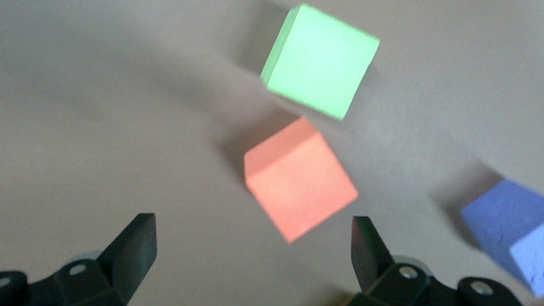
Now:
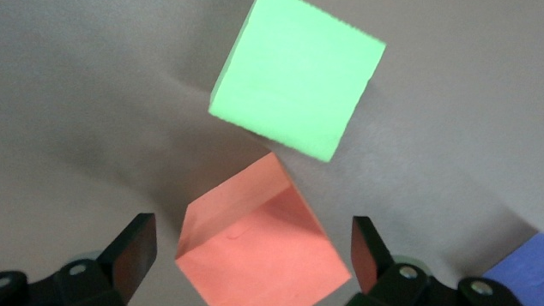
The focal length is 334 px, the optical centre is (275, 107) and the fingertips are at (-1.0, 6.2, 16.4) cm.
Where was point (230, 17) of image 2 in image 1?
[272, 22]
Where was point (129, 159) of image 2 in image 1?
[206, 121]
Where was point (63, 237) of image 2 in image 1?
[160, 178]
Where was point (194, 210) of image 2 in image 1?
[250, 157]
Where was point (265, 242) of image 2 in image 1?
[301, 175]
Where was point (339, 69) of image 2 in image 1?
[348, 59]
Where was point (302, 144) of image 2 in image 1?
[325, 108]
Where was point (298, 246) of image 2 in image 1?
[323, 177]
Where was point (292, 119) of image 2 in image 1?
[318, 92]
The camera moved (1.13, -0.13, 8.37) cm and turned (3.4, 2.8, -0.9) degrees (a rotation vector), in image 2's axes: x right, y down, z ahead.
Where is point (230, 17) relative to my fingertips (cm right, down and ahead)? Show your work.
Match in image 1: (272, 22)
Lens distortion: small
Without the rotation = (272, 22) rotated by (-3.4, -2.8, 0.9) degrees = (257, 43)
Disparity in x = 257 - 230 = 27 px
Pixels from centre = 257 - 275 = -18 px
Depth = (focal length * move right - pixels from centre * move ahead) / disparity = (334 * 1.13 - (-18) * 8.37) / 27 = (377.42 - (-150.66)) / 27 = 528.08 / 27 = 19.6 cm
Right of the camera = (x - centre x) * depth / focal length = (230 - 275) * 19.6 / 334 = -2.6 cm
Down from the camera = (y - centre y) * depth / focal length = (17 - 107) * 19.6 / 334 = -5.3 cm
Offset = (right, down, depth) - fingertips = (-2.6, -5.3, 19.6) - (-1.0, 6.2, 16.4) = (-1.6, -11.5, 3.2) cm
Would closing now pinch that exact spot? no
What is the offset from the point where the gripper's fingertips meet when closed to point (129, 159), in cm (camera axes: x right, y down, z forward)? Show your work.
Match in image 1: (206, 121)
Lens distortion: small
Without the rotation = (206, 121) rotated by (-3.4, -2.8, 0.9) degrees = (188, 140)
Disparity in x = 188 - 129 = 59 px
Pixels from centre = 188 - 275 = -87 px
Depth = (focal length * move right - pixels from centre * move ahead) / disparity = (334 * 1.13 - (-87) * 8.37) / 59 = (377.42 - (-728.19)) / 59 = 1105.61 / 59 = 18.7 cm
Right of the camera = (x - centre x) * depth / focal length = (129 - 275) * 18.7 / 334 = -8.2 cm
Down from the camera = (y - centre y) * depth / focal length = (159 - 107) * 18.7 / 334 = 2.9 cm
Offset = (right, down, depth) - fingertips = (-8.2, 2.9, 18.7) - (-1.0, 6.2, 16.4) = (-7.2, -3.3, 2.3) cm
Would closing now pinch that exact spot? no
